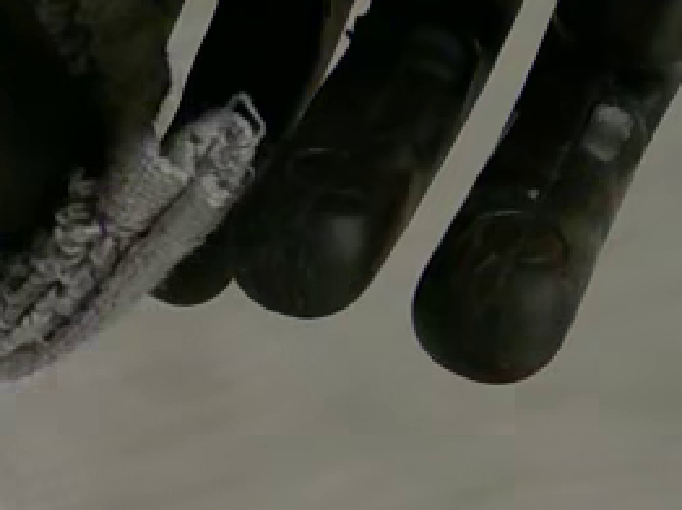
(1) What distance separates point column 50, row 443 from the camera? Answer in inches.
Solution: Around 23 in.
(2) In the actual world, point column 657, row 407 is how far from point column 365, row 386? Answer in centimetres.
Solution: Around 15 cm.
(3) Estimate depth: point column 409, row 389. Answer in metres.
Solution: Around 0.57 m.
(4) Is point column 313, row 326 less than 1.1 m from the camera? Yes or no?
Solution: Yes.
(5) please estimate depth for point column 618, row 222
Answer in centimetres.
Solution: Around 56 cm.
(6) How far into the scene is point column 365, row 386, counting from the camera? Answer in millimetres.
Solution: Around 576 mm.
